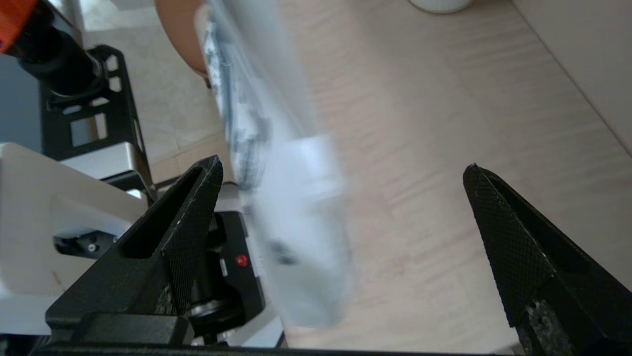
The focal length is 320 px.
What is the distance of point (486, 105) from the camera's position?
1.006 feet

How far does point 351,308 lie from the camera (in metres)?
0.24

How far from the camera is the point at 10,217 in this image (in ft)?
0.83

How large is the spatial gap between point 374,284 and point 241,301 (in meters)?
0.64

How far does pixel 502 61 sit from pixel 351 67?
15.5 cm

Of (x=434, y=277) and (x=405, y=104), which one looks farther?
(x=405, y=104)

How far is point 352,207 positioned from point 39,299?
27.7 centimetres

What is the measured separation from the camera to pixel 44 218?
11.34 inches

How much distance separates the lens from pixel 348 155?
0.995ft

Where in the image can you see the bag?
(292, 212)

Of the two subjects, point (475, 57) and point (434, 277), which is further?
point (475, 57)

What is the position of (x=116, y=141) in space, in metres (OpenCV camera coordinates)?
(-0.339, -0.059, 0.526)

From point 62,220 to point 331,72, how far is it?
0.35 m

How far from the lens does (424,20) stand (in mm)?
355

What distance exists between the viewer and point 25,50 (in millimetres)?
451

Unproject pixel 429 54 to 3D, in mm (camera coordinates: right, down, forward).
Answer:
(119, -131, 338)

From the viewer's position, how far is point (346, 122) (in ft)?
1.04

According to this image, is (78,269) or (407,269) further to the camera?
(78,269)
